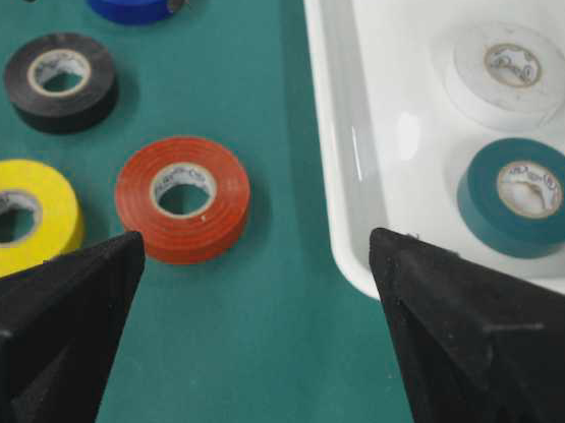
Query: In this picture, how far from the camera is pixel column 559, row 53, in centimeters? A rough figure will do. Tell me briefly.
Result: Pixel column 559, row 53 sits 43 cm from the camera.
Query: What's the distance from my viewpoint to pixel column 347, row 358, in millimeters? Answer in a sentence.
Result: Pixel column 347, row 358 appears at a camera distance of 335 mm.
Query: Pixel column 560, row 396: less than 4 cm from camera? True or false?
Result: false
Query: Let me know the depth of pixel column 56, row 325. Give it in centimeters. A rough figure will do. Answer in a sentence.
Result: The estimated depth of pixel column 56, row 325 from the camera is 10 cm.
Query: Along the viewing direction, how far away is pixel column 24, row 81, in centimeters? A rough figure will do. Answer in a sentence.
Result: From the lens, pixel column 24, row 81 is about 38 cm away.
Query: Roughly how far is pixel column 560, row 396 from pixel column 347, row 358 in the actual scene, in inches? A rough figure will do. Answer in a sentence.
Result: The vector from pixel column 560, row 396 to pixel column 347, row 358 has a length of 10 in.
